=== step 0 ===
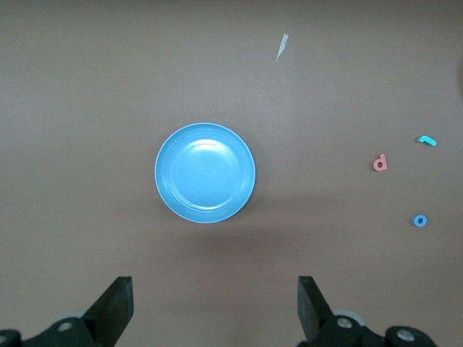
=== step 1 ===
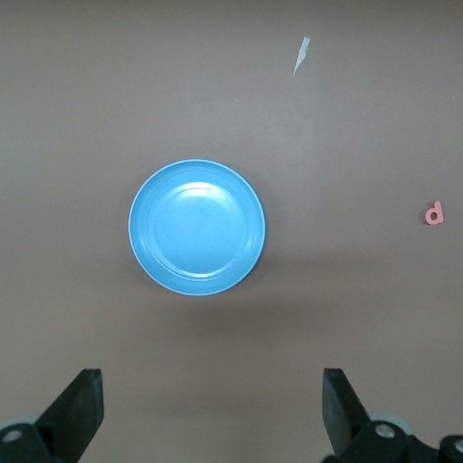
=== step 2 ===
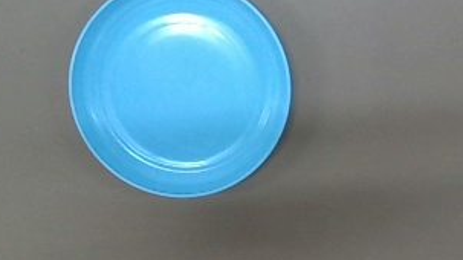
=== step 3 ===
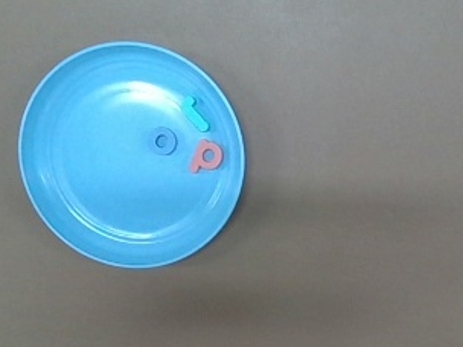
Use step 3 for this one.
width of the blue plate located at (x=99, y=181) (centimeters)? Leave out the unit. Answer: 19.9
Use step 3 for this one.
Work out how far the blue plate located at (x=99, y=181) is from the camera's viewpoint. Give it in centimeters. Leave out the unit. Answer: 53.8
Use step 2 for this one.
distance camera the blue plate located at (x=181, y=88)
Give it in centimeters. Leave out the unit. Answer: 54.4
